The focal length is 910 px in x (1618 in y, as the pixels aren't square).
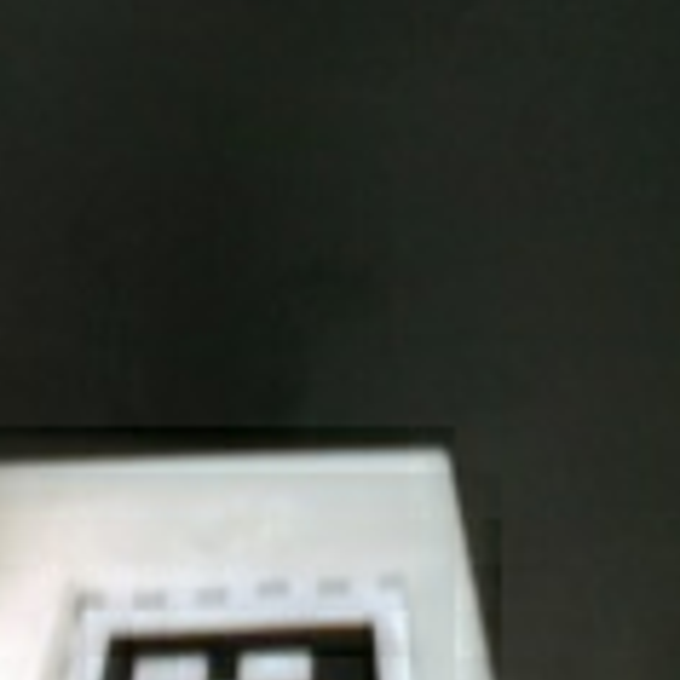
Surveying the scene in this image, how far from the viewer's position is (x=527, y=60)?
128 millimetres

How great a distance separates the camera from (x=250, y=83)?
0.415 ft

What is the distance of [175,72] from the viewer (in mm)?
126

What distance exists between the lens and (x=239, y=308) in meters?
0.13

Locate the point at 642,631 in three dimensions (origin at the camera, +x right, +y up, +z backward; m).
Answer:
(0.048, -0.026, -0.145)

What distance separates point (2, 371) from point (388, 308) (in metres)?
0.06

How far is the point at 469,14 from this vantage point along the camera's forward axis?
12.6 cm

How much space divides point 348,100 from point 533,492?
1.75 inches

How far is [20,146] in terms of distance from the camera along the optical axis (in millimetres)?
127

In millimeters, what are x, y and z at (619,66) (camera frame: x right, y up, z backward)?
(39, 21, -128)

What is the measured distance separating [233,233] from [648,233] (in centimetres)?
6.0

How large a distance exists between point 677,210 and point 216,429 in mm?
69

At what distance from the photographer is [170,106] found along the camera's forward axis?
0.13m

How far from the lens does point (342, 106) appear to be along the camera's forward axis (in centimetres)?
12.8

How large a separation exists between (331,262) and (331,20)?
19 millimetres

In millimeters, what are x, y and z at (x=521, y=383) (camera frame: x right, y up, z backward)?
(27, -4, -136)

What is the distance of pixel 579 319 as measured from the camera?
13.5 centimetres

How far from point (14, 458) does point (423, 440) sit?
0.06 meters
